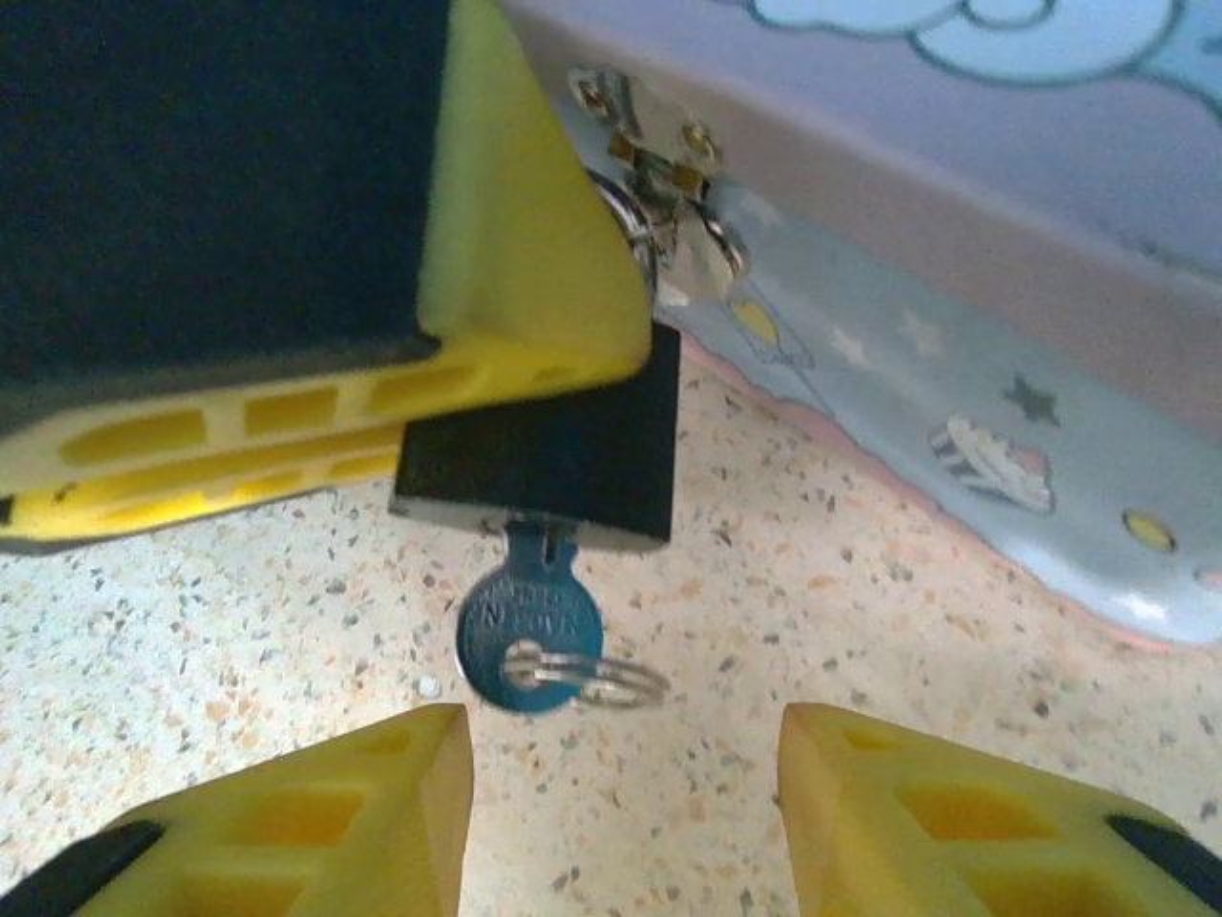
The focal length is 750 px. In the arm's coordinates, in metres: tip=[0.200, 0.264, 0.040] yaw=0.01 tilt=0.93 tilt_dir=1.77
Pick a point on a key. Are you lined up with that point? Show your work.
Key: at (526, 633)
Spot straight below the gripper: (673, 761)
Gap right in the image: about -0.007 m
Gap up in the image: about 0.010 m
Image right, in the arm's axes = (cos(yaw), sin(yaw)) = (cos(0.01), sin(0.01)) = (1.000, 0.010)
Image up, in the arm's axes = (-sin(yaw), cos(yaw)) = (-0.010, 1.000)
Move = gap right * image right + gap up * image up = -0.007 * (1.000, 0.010) + 0.010 * (-0.010, 1.000) = (-0.007, 0.010) m
Target = tip + move = (0.200, 0.264) + (-0.007, 0.010) = (0.193, 0.274) m
Distance to move = sqrt((-0.007)^2 + 0.010^2) = 0.012 m
Lined up (within 0.02 m)? 0.012 < 0.02, so yes
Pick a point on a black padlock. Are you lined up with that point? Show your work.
Black padlock: at (545, 461)
Spot straight below the gripper: (673, 761)
Gap right in the image: about -0.002 m
Gap up in the image: about 0.026 m
Image right, in the arm's axes = (cos(yaw), sin(yaw)) = (cos(0.01), sin(0.01)) = (1.000, 0.010)
Image up, in the arm's axes = (-sin(yaw), cos(yaw)) = (-0.010, 1.000)
Move = gap right * image right + gap up * image up = -0.002 * (1.000, 0.010) + 0.026 * (-0.010, 1.000) = (-0.002, 0.026) m
Target = tip + move = (0.200, 0.264) + (-0.002, 0.026) = (0.198, 0.290) m
Distance to move = sqrt((-0.002)^2 + 0.026^2) = 0.026 m
Lined up (within 0.02 m)? 0.026 >= 0.02, so no
